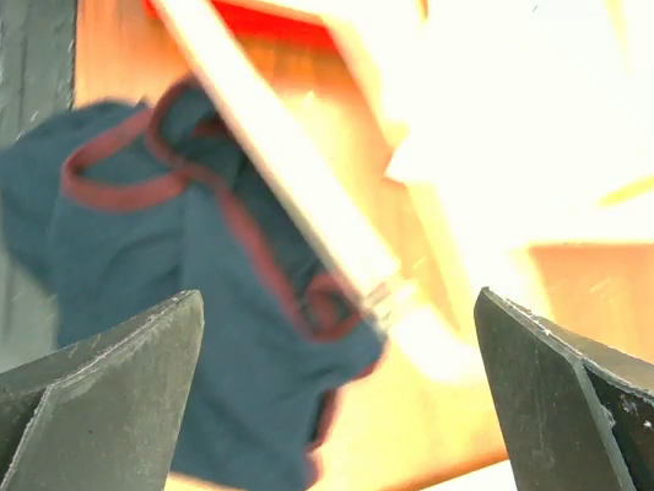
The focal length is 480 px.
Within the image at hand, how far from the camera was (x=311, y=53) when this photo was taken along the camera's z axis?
0.524 metres

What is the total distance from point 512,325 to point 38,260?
39.8 cm

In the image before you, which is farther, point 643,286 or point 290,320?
point 643,286

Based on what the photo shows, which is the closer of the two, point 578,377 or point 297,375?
point 578,377

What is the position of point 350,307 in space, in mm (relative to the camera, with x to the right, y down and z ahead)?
(21, 56, 438)

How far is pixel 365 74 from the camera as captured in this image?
1.751 ft

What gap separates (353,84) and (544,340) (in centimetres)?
47.3

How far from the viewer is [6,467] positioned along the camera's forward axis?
65 mm

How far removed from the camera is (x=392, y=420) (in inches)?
18.30

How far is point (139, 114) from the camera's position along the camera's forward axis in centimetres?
40.7

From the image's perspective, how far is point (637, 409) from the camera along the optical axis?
6.7 cm

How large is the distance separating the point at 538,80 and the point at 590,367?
0.536 meters

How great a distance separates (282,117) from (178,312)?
0.403 metres

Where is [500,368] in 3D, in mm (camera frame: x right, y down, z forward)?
(46, 33, 126)

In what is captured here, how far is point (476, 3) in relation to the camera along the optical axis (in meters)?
0.493

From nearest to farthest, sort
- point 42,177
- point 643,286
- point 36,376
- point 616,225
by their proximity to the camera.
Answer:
point 36,376
point 42,177
point 616,225
point 643,286

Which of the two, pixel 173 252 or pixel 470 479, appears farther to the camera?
pixel 470 479

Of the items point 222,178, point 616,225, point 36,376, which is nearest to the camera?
point 36,376

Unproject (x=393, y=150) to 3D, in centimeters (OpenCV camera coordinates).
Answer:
(7.2, -10.3, 52.2)

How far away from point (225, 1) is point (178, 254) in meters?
0.242

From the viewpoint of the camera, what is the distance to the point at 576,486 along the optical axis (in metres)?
0.085

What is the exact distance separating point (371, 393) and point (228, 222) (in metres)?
0.212

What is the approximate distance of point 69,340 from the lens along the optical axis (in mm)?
382
